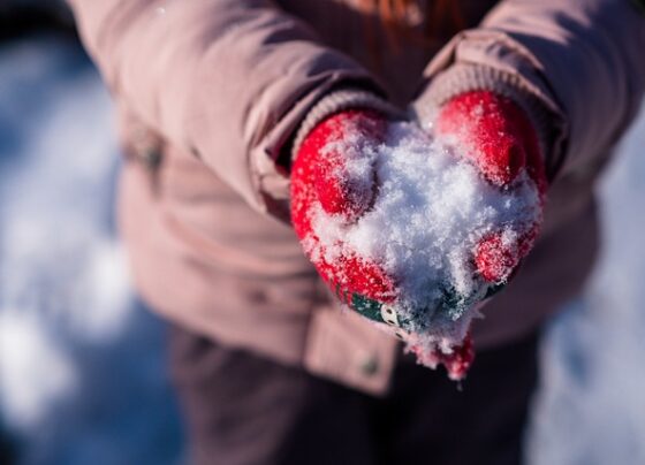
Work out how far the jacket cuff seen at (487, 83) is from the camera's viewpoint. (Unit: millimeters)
Looks like 652 millimeters.
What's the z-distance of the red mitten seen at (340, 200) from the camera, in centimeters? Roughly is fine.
It's roughly 60 centimeters from the lens.
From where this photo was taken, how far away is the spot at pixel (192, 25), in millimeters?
I'd estimate 698 millimeters.
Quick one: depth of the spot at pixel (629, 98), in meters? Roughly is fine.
I'd say 0.74 meters.
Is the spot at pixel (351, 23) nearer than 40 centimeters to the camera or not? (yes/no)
no
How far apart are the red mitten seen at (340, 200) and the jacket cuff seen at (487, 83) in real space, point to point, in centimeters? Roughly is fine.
They're about 12 centimeters apart.
